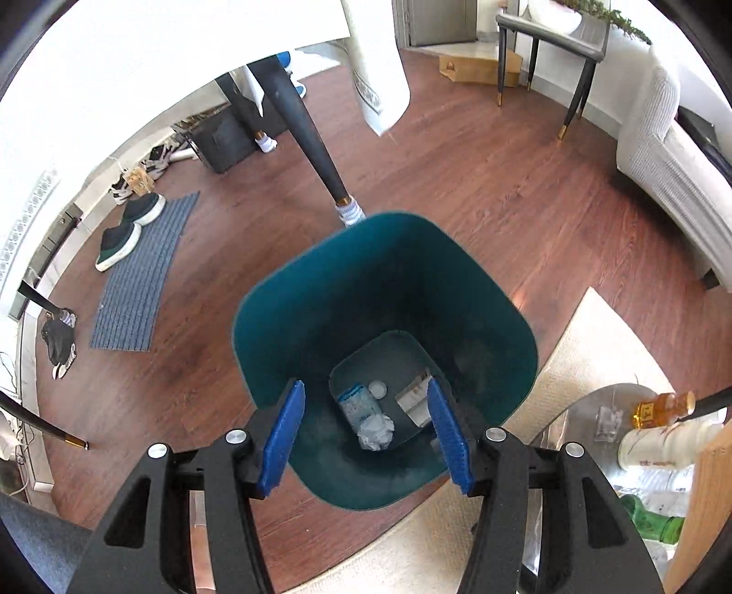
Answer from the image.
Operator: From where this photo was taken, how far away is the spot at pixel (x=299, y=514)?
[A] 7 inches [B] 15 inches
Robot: B
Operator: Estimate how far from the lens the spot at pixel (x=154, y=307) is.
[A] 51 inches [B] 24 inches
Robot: B
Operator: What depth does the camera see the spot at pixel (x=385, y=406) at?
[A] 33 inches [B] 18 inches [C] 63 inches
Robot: B
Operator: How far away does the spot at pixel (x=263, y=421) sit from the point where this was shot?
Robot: 3 inches.
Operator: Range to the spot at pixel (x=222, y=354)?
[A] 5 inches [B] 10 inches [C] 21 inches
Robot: C
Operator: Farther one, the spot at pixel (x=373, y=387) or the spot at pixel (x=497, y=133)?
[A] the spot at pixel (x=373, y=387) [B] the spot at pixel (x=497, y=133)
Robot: B
